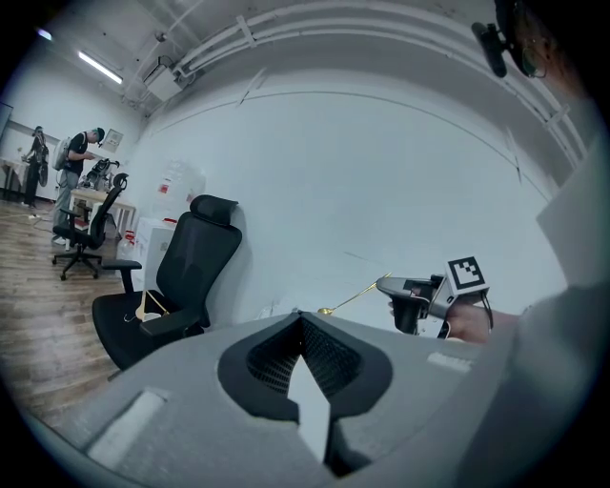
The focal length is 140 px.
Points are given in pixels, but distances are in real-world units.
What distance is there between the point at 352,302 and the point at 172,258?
3.507ft

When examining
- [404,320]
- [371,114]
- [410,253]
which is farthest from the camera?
[371,114]

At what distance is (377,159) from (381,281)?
0.714m

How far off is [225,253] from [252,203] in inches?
13.19

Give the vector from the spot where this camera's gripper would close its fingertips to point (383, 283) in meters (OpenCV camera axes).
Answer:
(0.147, 0.027, 0.142)

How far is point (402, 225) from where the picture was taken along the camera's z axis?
0.619 m

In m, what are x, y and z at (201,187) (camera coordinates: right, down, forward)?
(-0.810, -0.437, 0.963)

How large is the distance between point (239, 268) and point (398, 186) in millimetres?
999

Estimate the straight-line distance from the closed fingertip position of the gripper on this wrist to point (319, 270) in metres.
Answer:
0.604

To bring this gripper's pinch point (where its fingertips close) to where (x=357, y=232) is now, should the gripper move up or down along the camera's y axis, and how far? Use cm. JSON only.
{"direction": "up", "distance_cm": 10.2}

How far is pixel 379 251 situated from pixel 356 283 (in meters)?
0.190

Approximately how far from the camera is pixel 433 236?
1.883 feet

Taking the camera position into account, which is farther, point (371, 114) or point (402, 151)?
point (371, 114)

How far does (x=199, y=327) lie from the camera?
62.6cm

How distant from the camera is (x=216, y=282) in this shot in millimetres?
854

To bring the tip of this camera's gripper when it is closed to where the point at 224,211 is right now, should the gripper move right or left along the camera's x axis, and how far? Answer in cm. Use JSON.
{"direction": "left", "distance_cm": 46.3}

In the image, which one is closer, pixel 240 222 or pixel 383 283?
pixel 383 283

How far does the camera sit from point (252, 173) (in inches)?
33.67

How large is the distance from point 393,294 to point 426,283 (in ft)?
0.208

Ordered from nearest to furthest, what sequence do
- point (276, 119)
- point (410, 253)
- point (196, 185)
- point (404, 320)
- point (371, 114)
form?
1. point (404, 320)
2. point (410, 253)
3. point (371, 114)
4. point (276, 119)
5. point (196, 185)

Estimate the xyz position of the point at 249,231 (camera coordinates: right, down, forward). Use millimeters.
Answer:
(-323, -65, 821)

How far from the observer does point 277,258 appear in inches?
30.01

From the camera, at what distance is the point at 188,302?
648 millimetres

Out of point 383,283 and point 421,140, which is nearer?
point 383,283

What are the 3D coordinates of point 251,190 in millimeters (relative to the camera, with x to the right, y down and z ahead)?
(-329, -327, 843)

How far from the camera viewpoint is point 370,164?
678mm

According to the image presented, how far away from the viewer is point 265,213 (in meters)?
0.804
